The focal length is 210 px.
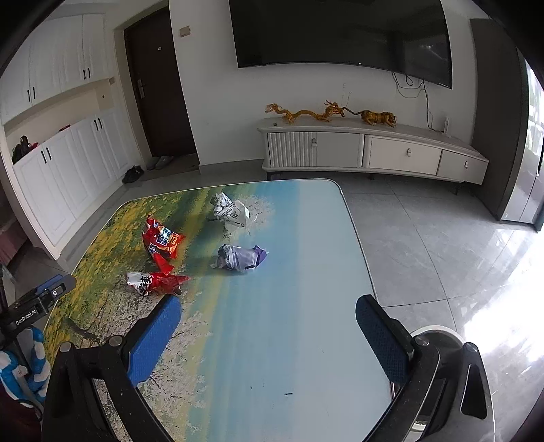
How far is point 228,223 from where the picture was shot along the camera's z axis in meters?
0.40

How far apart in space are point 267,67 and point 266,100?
253 millimetres

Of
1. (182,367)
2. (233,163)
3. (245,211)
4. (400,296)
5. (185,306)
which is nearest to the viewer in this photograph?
(182,367)

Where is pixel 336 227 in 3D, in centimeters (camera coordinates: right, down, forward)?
(12.4, -1.6, 36.3)

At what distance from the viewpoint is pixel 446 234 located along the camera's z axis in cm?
84.0

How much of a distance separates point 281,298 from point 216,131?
1.47m

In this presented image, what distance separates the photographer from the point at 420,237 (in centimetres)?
85.0

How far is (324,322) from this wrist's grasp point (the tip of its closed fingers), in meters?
0.15

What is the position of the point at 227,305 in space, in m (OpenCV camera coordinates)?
(-0.056, 0.100, 0.286)

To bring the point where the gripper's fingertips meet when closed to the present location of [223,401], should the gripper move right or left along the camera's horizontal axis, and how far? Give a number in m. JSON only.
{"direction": "left", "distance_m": 0.052}

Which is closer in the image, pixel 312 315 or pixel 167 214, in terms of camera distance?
pixel 312 315

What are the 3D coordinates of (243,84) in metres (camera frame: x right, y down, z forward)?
(-0.163, -1.024, 1.143)

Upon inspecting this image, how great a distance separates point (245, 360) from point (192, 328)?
9.0 cm

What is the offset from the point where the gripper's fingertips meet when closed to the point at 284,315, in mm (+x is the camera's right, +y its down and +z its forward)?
(21, 68, 135)

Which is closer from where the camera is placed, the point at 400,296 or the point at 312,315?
the point at 312,315

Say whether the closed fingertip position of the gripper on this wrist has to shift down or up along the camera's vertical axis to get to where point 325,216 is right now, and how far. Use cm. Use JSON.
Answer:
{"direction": "up", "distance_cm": 7.4}

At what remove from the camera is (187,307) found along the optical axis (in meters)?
0.29

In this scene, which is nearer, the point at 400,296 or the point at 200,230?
the point at 200,230

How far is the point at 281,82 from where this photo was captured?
1118mm

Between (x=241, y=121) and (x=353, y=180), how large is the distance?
882 mm

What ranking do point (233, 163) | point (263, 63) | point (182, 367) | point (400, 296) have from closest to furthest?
point (182, 367), point (400, 296), point (263, 63), point (233, 163)

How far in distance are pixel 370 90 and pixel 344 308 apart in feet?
4.92

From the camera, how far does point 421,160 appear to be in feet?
3.60

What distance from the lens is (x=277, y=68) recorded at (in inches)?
41.37

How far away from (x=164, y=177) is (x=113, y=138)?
2.581 feet

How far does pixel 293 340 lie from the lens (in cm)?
23.6

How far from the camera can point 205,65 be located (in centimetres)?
103.3
